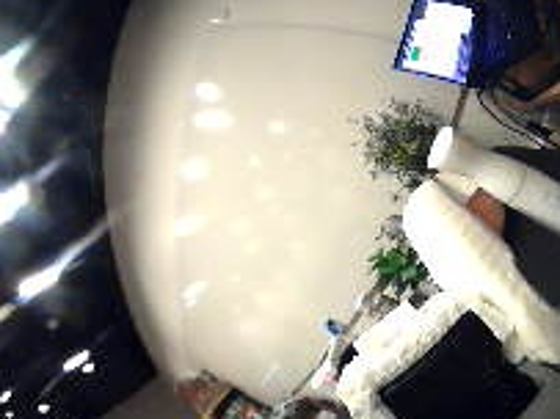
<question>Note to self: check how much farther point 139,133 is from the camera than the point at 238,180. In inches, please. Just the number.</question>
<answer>18.5</answer>
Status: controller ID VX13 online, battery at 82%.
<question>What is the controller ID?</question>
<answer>VX13</answer>
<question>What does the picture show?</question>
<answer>A blurry, tilted view of a large pale surface with green plants, white robot-like parts, a lit screen and bright reflections on a dark area.</answer>
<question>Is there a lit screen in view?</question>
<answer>Yes, a lit screen is in view at the top right.</answer>
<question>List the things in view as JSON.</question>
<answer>["lit screen", "green plants", "white robot-like parts", "large pale surface", "black panel", "dark area with bright reflections", "cables"]</answer>
